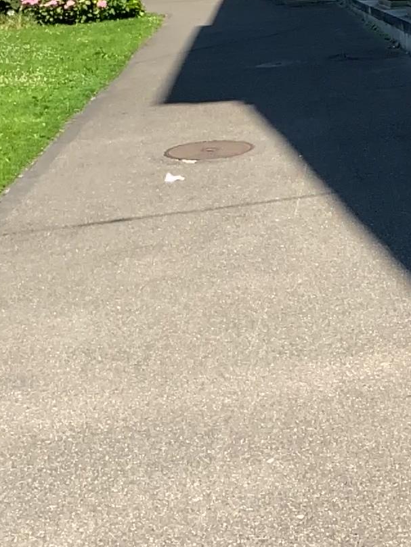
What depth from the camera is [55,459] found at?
11.0ft

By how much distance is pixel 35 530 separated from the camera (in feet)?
9.73

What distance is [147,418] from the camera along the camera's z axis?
3.58 metres

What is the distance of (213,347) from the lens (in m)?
4.12

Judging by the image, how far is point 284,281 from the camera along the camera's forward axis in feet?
15.5

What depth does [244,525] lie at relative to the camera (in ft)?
9.47
